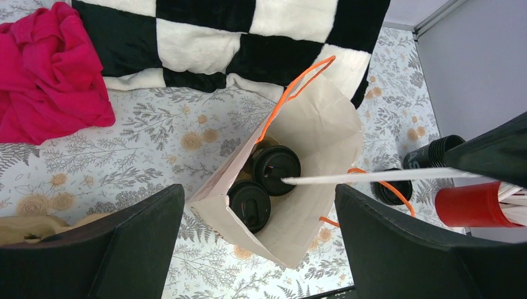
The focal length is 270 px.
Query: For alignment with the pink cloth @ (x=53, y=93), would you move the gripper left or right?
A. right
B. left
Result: B. left
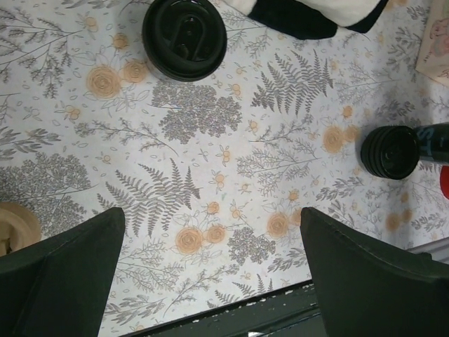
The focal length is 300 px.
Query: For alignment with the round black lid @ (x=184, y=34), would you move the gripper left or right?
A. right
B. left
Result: B. left
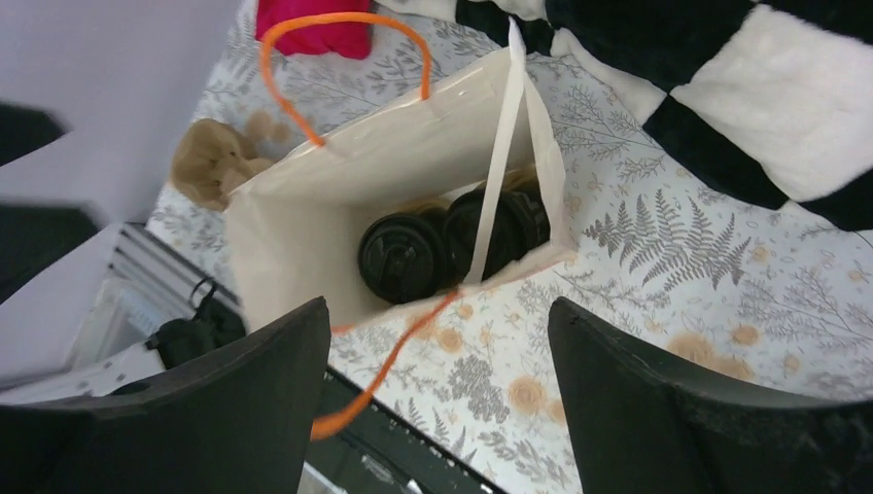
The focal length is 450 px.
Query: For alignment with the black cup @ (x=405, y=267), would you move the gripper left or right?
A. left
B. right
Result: A. left
